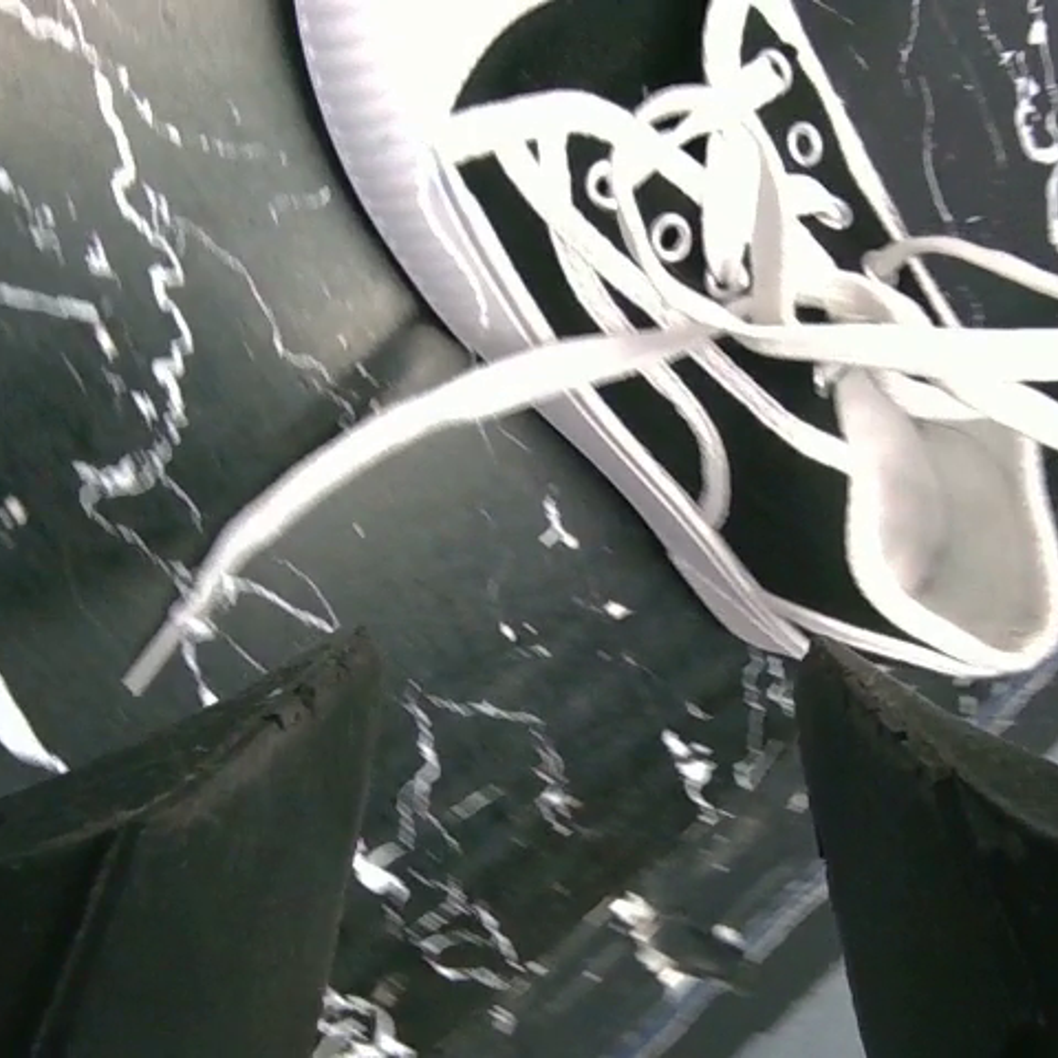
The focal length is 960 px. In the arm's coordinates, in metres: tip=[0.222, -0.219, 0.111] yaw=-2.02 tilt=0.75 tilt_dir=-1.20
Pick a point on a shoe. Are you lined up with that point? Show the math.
Shoe: at (607, 159)
Going straight down, the gripper lands at: (371, 495)
Gap right in the image ~ 0.035 m
Gap up in the image ~ 0.073 m
Image right, in the arm's axes = (cos(yaw), sin(yaw)) = (cos(-2.02), sin(-2.02)) = (-0.434, -0.901)
Image up, in the arm's axes = (-sin(yaw), cos(yaw)) = (0.901, -0.434)
Move = gap right * image right + gap up * image up = 0.035 * (-0.434, -0.901) + 0.073 * (0.901, -0.434) = (0.051, -0.063) m
Goal = tip + move = (0.222, -0.219) + (0.051, -0.063) = (0.273, -0.282) m
Distance to move = sqrt(0.051**2 + (-0.063)**2) = 0.081 m
Lined up (within 0.02 m)? 0.081 >= 0.02, so no
